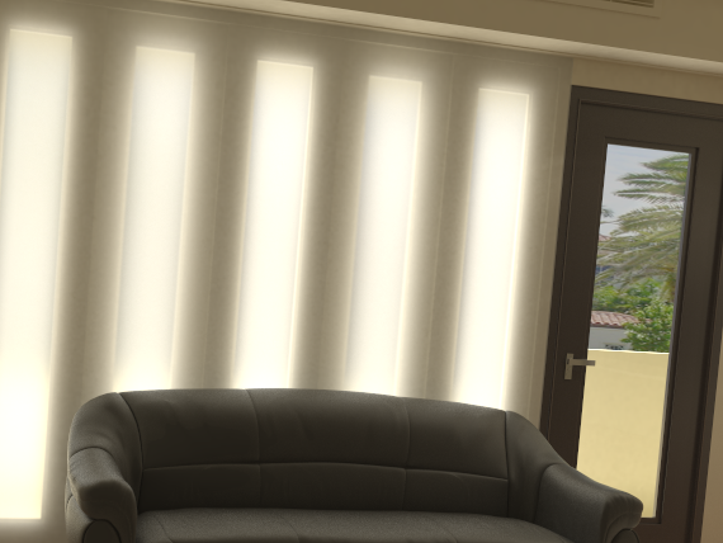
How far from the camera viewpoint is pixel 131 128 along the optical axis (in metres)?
4.96

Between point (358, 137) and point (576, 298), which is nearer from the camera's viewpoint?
point (358, 137)

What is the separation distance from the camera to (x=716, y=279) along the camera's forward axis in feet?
19.9

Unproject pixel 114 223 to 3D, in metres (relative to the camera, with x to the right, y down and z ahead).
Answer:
(-1.09, -0.21, 4.94)

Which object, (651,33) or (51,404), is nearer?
(51,404)

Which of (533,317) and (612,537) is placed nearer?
(612,537)

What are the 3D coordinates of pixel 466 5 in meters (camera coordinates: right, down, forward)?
(0.46, -1.18, 5.19)

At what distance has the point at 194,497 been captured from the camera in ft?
15.2

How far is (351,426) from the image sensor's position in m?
4.91

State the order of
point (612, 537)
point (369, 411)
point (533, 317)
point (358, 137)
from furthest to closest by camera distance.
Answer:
point (533, 317) → point (358, 137) → point (369, 411) → point (612, 537)

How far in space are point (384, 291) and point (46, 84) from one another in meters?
1.82

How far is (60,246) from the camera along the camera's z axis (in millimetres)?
4857

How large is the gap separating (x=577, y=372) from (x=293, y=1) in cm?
235

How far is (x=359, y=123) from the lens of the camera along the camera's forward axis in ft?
17.5

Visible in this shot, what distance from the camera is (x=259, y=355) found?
204 inches

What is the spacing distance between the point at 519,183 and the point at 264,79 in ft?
4.48

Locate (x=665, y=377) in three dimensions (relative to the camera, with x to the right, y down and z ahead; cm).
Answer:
(157, 56, 602)

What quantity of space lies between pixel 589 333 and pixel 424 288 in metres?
0.96

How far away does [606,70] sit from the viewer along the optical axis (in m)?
5.77

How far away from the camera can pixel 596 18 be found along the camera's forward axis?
213 inches

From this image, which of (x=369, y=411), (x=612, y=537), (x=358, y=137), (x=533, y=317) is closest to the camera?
(x=612, y=537)

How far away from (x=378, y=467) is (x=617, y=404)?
1592mm

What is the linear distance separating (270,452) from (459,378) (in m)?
1.18
